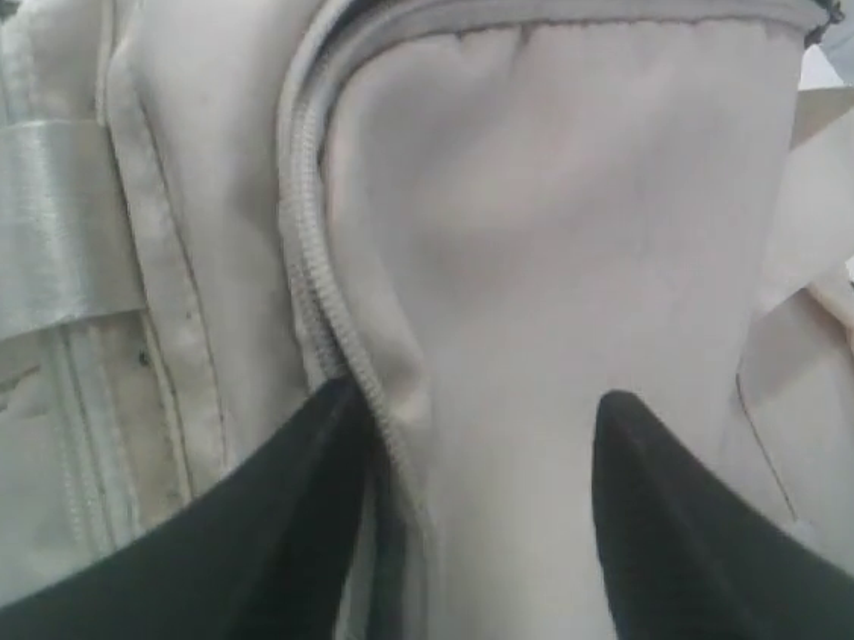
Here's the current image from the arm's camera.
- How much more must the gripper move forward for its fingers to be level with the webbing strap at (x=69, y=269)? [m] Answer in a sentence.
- Counting only the direction the gripper points, the webbing strap at (x=69, y=269) is ahead of the jaw tips by 0.022 m.
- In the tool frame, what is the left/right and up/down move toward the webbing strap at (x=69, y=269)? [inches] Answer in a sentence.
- It's 2.8 in left and 0.8 in up in the gripper's frame.
